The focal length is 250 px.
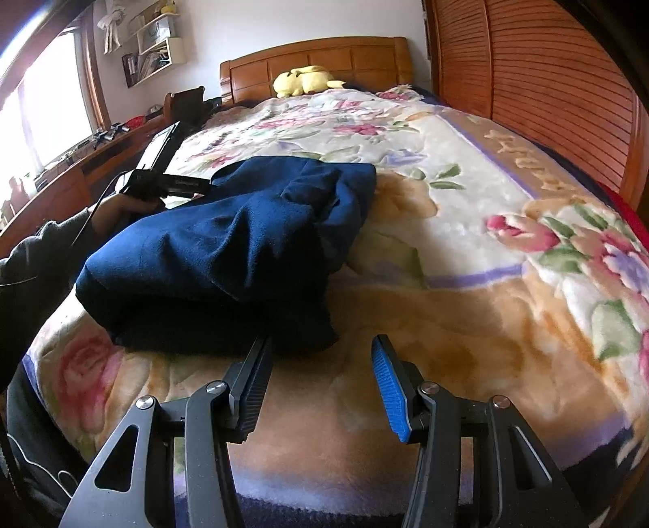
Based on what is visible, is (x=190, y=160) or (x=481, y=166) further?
(x=190, y=160)

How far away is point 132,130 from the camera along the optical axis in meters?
1.140

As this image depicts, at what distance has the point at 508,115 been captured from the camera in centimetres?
52.6

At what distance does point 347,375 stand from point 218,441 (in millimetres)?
91

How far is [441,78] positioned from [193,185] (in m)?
1.520

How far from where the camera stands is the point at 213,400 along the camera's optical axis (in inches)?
2.70

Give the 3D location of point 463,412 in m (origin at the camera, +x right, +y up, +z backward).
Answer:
(0.048, -0.045, -0.066)

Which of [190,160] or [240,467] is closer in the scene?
[240,467]

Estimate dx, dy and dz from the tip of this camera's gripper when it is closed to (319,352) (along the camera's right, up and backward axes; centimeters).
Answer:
(-0.2, -0.8, -1.8)

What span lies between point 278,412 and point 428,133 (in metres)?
0.573

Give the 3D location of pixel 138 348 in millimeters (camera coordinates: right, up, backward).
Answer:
(-141, -54, -152)

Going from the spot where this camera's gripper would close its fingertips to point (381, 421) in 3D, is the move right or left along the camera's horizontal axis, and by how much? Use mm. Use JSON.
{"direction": "right", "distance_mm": 29}

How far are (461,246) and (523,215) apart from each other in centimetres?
11.2

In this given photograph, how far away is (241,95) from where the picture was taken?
57.68 inches

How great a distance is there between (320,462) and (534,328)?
15.6cm

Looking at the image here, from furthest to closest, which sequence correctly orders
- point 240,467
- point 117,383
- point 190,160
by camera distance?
point 190,160
point 117,383
point 240,467

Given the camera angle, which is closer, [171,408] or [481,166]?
[171,408]

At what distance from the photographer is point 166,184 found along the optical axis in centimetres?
25.8

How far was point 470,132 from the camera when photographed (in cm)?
38.7

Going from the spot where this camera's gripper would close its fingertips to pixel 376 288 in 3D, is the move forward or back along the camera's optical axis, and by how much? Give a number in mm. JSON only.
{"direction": "forward", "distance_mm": 53}

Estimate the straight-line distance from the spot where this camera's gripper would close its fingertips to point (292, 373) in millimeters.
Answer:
27

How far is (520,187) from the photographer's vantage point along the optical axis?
24.9cm

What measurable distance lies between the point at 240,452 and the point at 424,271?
178 mm

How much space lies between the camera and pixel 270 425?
11.5 cm

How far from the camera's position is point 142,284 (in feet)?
0.380

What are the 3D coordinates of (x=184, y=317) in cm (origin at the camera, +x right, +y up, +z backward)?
(-8.9, -2.5, -14.5)

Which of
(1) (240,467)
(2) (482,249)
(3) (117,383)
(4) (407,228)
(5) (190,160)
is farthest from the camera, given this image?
(5) (190,160)
